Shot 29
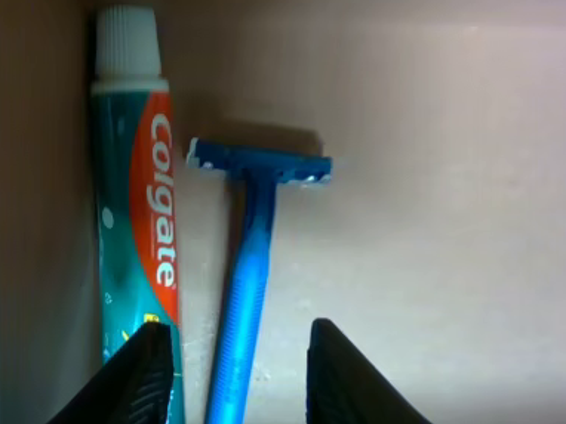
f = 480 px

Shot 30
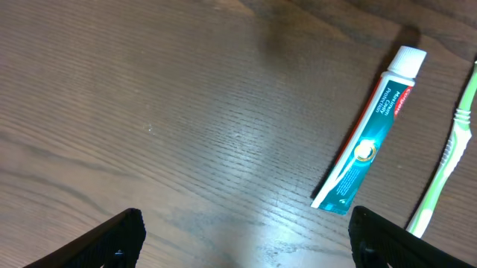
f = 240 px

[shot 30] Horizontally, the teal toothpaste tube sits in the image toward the right.
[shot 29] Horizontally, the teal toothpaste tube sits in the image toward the left.
